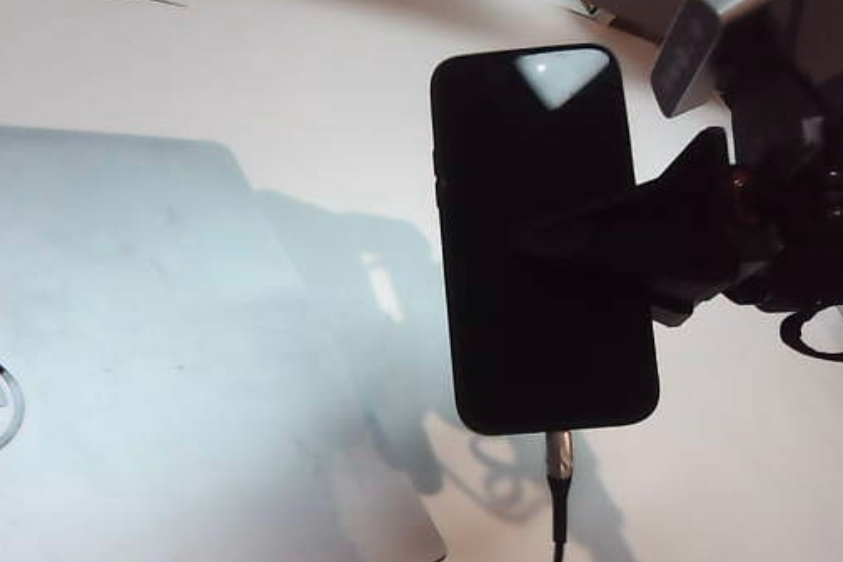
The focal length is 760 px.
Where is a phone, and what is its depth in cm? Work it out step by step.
Pixel: (550, 336)
Endpoints: (526, 51), (560, 429)
Apparent size = √((560 − 526)² + (429 − 51)²) = 380 px
Physical size ≈ 16.2 cm
Distance = focal length × physical size / apparent size = 760 × 16.2 / 380 = 32.4 cm
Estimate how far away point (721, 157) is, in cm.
27.7
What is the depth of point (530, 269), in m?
0.306
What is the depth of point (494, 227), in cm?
30.9
